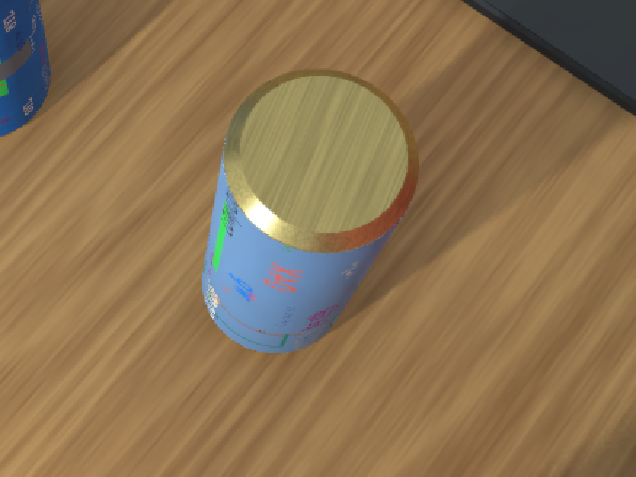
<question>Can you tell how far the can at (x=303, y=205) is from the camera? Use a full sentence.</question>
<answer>From where the picture was taken, the can at (x=303, y=205) is about 0.313m away.</answer>
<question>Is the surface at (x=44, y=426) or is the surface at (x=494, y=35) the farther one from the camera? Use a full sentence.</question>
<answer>Of the surface at (x=44, y=426) and the surface at (x=494, y=35), the camera is farther from the surface at (x=494, y=35).</answer>
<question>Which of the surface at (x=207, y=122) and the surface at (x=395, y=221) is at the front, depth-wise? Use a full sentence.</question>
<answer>Looking at the surface at (x=207, y=122) and the surface at (x=395, y=221), the camera sits closer to the surface at (x=395, y=221).</answer>
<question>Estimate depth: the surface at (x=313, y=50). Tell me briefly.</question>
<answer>The scene depth at the surface at (x=313, y=50) is 0.477m.</answer>
